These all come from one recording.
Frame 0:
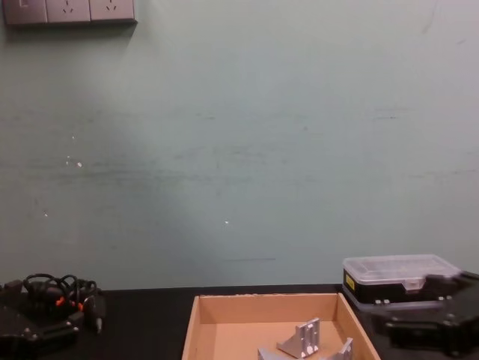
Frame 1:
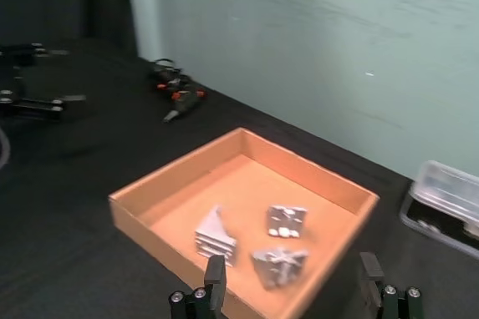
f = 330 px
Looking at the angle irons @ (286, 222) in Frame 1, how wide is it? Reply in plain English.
I'd say 3.8 cm.
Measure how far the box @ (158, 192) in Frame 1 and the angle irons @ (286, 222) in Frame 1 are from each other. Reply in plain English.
About 14.3 cm.
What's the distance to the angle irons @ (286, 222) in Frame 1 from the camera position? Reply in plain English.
The camera is 33.7 cm from the angle irons @ (286, 222) in Frame 1.
